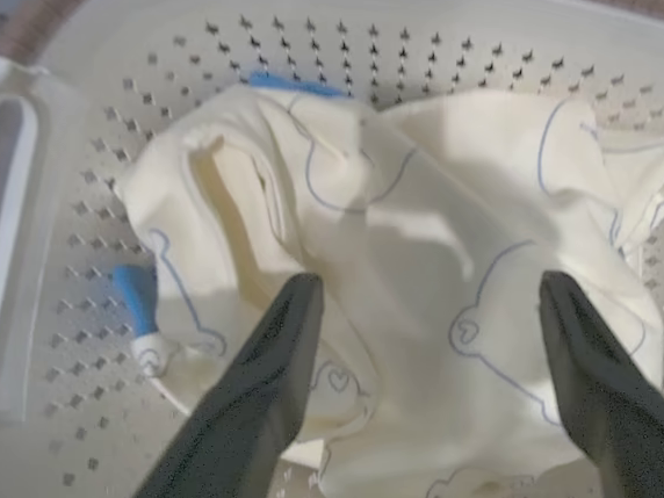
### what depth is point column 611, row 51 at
~0.189 m.

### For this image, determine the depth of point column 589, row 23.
~0.184 m.

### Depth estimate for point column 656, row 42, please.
~0.175 m.

